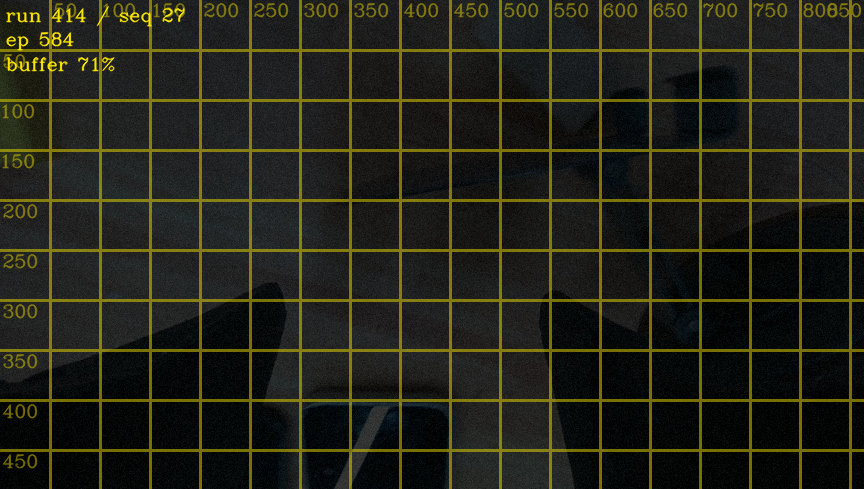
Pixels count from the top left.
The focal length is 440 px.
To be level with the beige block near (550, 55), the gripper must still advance 5.8 cm.
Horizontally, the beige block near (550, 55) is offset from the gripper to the right.
